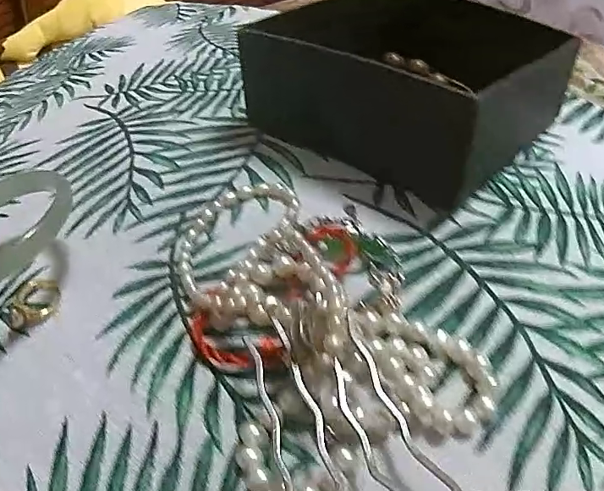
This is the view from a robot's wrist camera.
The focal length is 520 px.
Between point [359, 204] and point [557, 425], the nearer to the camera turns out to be point [557, 425].
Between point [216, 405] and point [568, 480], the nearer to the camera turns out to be point [568, 480].
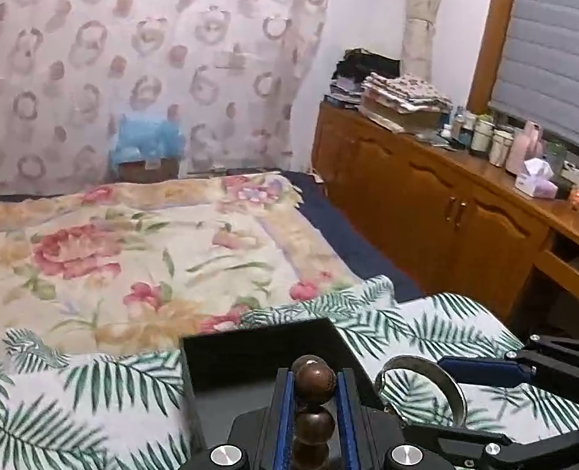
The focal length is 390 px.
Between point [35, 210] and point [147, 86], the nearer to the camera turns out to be point [35, 210].
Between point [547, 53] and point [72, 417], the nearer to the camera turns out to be point [72, 417].
